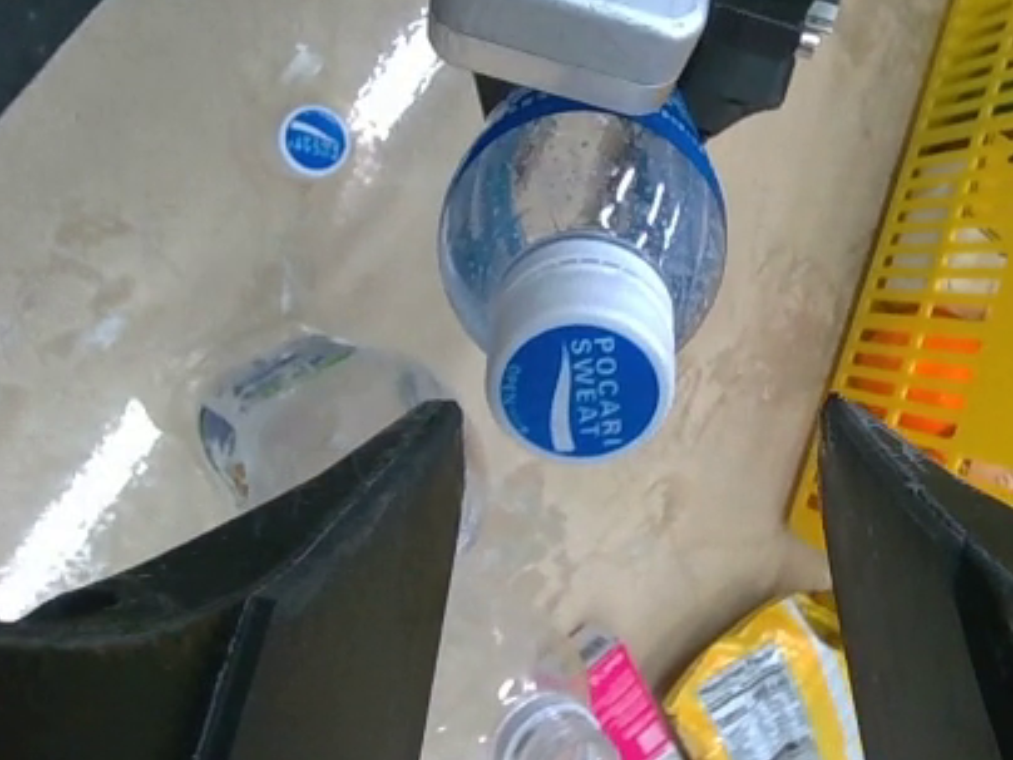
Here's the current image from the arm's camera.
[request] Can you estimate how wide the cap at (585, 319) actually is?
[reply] About 2.8 centimetres.
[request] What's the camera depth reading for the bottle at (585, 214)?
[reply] About 17.3 centimetres.
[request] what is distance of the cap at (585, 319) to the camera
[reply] About 14.7 centimetres.
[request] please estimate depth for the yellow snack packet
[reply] About 52.8 centimetres.
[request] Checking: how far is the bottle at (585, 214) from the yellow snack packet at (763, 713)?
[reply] About 43.3 centimetres.
